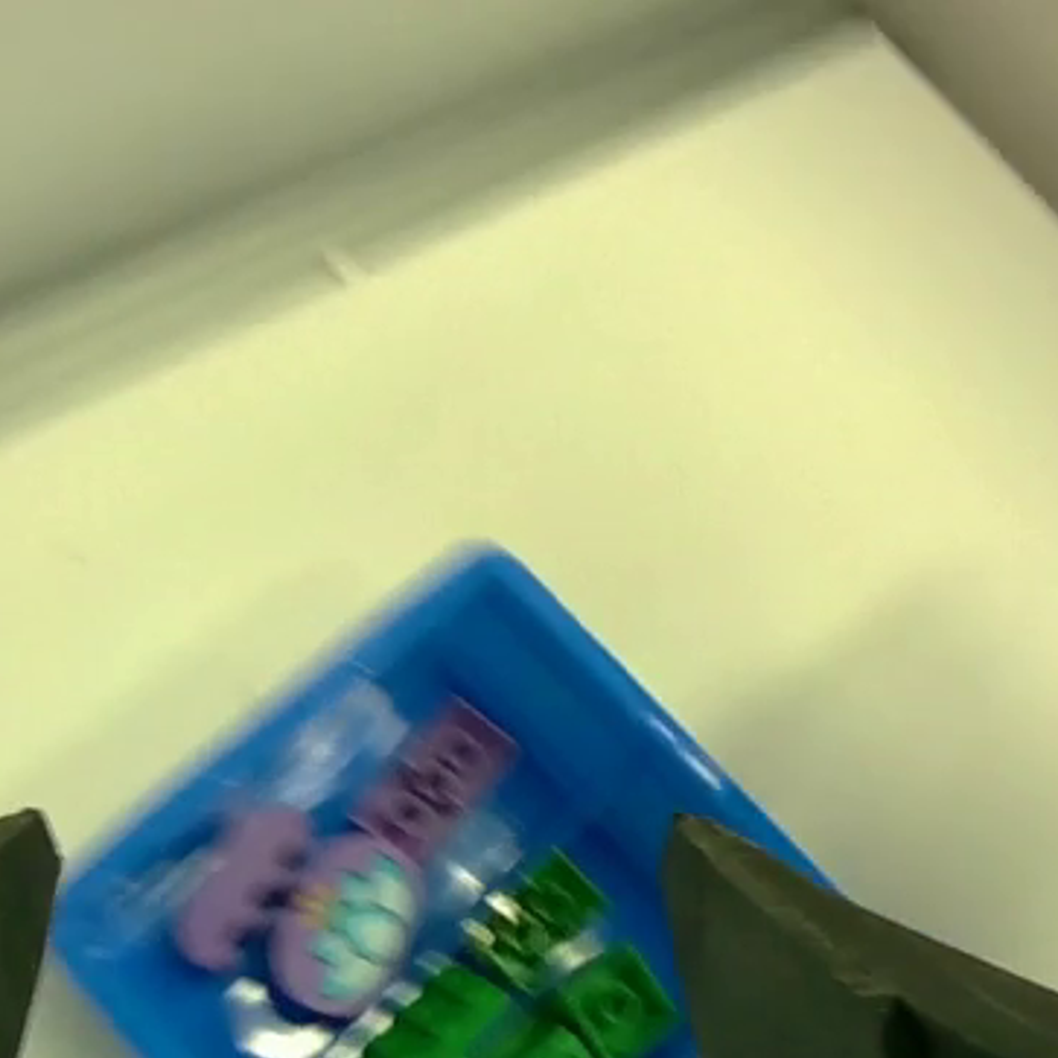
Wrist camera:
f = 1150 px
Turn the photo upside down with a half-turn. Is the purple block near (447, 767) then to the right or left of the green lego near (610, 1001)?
right
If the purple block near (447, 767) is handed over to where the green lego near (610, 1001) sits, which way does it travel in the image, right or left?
right
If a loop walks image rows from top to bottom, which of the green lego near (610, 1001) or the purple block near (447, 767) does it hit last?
the green lego
